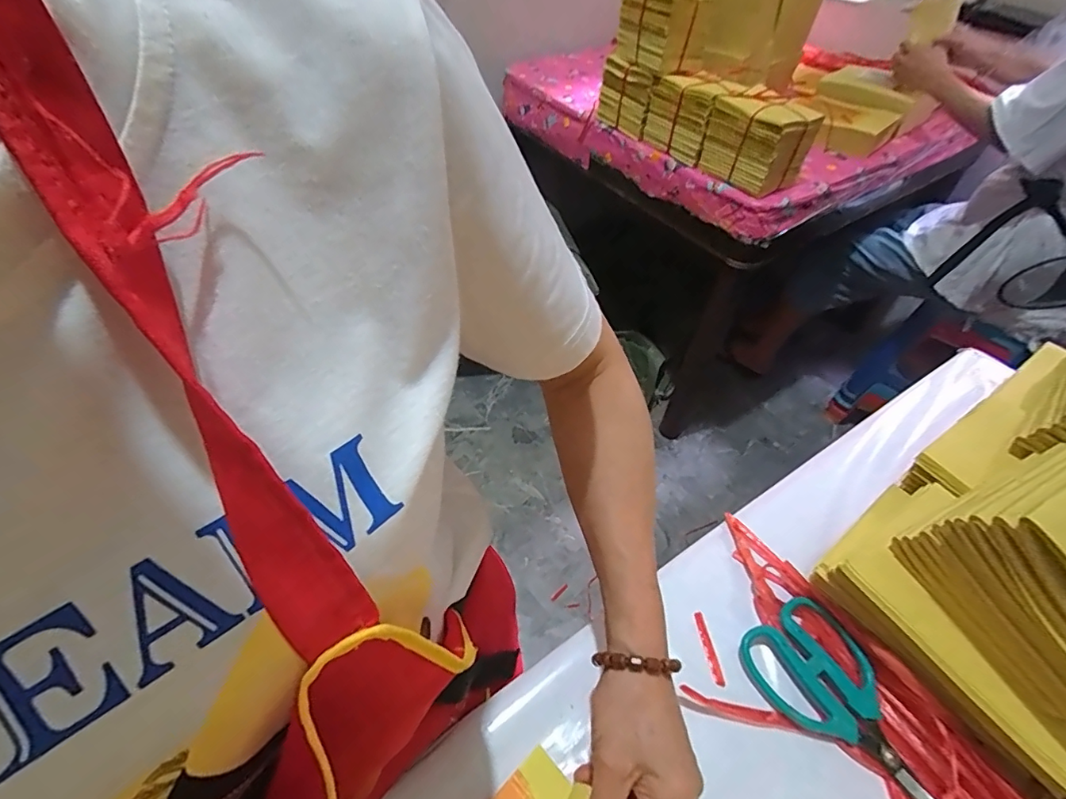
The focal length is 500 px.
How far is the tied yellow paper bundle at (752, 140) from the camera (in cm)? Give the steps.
Edge pixels: (709, 118), (806, 157)
Physical span ≈ 20.5 cm
Apparent span = √((806 − 709)² + (157 − 118)²) = 105 px
Depth = focal length × physical span / apparent span = 500 × 20.5 / 105 = 97.6 cm
